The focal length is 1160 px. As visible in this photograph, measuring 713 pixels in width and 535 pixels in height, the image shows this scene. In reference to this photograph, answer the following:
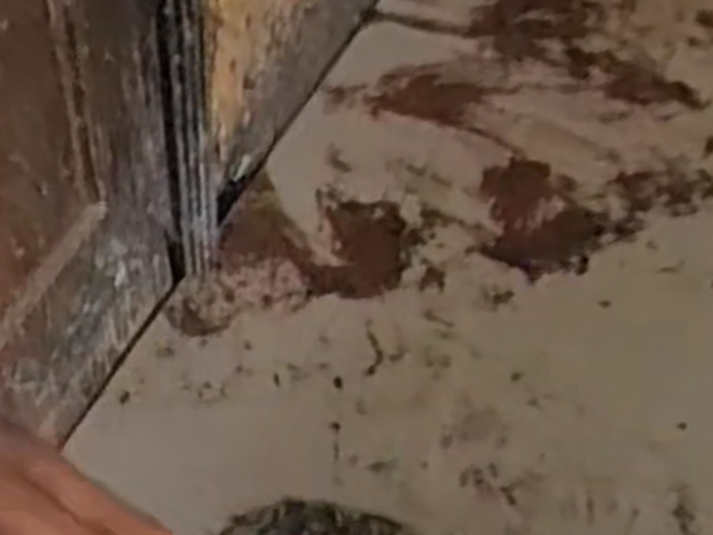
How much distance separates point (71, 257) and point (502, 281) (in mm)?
448

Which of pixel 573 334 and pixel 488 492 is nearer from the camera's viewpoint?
pixel 488 492

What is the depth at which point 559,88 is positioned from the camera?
1.38 m

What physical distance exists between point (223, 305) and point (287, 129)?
25.8 centimetres

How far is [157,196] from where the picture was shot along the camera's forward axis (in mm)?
1063

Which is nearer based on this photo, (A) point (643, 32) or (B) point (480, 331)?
(B) point (480, 331)

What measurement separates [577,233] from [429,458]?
311 millimetres

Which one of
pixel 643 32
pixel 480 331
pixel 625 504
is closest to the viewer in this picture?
pixel 625 504

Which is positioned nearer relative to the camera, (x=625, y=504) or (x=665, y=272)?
(x=625, y=504)

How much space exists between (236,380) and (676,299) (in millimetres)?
437

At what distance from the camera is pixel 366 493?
1.04 metres

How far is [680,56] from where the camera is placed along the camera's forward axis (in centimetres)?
144.4

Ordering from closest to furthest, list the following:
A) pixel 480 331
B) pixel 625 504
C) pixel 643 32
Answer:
pixel 625 504 < pixel 480 331 < pixel 643 32

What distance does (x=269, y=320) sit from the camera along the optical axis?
1152mm

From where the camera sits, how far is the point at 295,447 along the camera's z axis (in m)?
1.07

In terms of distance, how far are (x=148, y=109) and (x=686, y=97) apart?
695 millimetres

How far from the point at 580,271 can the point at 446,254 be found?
132 mm

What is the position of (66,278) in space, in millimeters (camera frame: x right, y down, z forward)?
(-244, 9, 959)

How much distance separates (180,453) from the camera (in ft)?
3.45

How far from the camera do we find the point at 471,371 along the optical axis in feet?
3.70

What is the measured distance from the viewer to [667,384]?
1.14 metres

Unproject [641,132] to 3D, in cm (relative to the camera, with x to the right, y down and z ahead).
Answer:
(30.4, -14.4, 135.2)

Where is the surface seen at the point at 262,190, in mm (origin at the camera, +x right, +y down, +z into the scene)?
(-103, -83, 1261)
